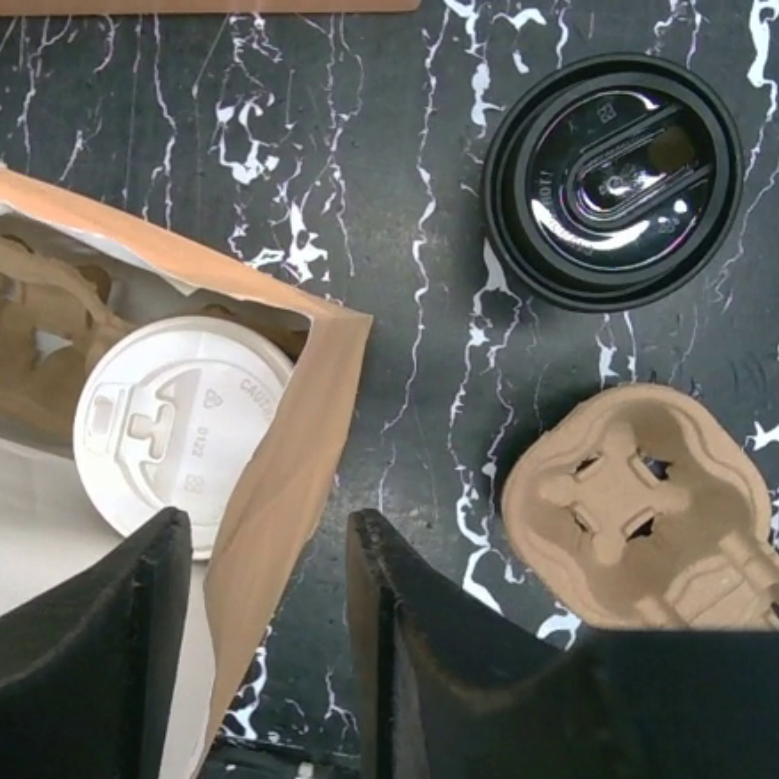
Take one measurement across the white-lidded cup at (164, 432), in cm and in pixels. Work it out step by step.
Physical span ≈ 8.4 cm
Edge pixels: (119, 531), (217, 319)
Span in the image = √((217 - 119)² + (531 - 319)²) = 234 px
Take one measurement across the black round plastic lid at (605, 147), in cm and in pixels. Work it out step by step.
Physical span ≈ 8.6 cm
Edge pixels: (589, 61), (636, 304)
Span in the image = √((636 - 589)² + (304 - 61)²) = 248 px
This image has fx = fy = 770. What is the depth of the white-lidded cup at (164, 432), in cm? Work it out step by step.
Distance from the camera = focal length × physical span / span in the image = 770 × 8.4 / 234 = 27.6 cm
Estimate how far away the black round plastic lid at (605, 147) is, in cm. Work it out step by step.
Distance from the camera = focal length × physical span / span in the image = 770 × 8.6 / 248 = 26.7 cm
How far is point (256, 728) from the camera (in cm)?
44.5
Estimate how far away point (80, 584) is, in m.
0.105
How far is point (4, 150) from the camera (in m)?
0.409
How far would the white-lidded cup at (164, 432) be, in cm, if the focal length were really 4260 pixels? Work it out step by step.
Distance from the camera = focal length × physical span / span in the image = 4260 × 8.4 / 234 = 152.9 cm
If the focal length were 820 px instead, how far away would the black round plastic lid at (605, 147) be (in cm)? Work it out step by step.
Distance from the camera = focal length × physical span / span in the image = 820 × 8.6 / 248 = 28.4 cm
